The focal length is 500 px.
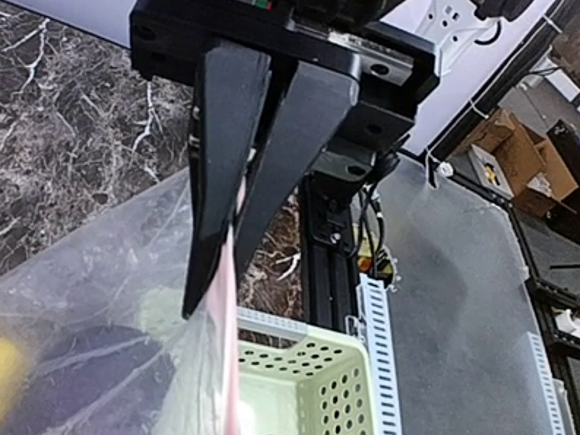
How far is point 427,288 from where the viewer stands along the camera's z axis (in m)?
0.696

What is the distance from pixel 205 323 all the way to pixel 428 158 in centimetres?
85.3

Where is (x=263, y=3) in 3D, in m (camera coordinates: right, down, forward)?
(-0.007, -0.065, 0.144)

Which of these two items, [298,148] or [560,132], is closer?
[298,148]

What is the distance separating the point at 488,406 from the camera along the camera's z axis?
2.011ft

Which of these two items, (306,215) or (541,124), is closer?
(306,215)

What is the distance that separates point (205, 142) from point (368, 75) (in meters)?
0.064

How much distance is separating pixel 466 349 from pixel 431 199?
0.292m

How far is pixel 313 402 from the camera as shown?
1.497ft

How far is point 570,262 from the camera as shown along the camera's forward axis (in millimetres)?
3187

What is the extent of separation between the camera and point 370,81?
0.167m

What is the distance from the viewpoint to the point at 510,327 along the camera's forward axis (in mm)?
757

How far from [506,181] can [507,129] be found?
37.8 cm

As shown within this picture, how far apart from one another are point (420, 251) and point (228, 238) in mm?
640

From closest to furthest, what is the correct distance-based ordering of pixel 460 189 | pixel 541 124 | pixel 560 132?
pixel 460 189 < pixel 560 132 < pixel 541 124

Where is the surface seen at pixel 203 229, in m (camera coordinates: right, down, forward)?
(-0.024, 0.003, 0.137)

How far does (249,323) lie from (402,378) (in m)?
0.257

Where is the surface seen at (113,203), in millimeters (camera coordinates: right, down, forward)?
(-181, -14, 491)

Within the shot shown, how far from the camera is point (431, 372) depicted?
59.3 centimetres

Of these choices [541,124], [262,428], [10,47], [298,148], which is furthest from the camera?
[541,124]

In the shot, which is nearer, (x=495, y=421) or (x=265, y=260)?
(x=265, y=260)

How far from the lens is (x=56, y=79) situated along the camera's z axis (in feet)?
1.824

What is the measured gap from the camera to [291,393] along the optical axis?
0.465 meters
